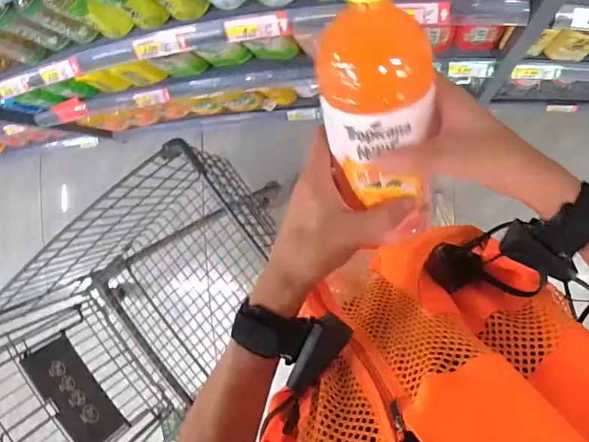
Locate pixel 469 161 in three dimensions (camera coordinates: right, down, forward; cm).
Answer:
(13.0, -4.6, 32.6)

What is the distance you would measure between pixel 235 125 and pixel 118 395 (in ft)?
2.741

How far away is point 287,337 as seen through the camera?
0.355 meters

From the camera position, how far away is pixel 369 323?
0.412 m

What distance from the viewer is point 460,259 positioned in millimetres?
396

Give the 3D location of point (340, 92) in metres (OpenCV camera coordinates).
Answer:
(0.030, -0.088, 0.310)

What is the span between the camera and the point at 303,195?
0.364 m

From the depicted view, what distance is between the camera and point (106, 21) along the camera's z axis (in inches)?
23.50

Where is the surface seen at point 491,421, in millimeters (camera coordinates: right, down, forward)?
(97, 105, 206)

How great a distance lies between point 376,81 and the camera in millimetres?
303

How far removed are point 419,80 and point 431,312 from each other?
0.178 meters

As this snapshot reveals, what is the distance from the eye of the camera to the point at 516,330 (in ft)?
1.040

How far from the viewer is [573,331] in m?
0.283

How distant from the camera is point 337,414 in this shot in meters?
0.306

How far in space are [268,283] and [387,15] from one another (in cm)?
21.5
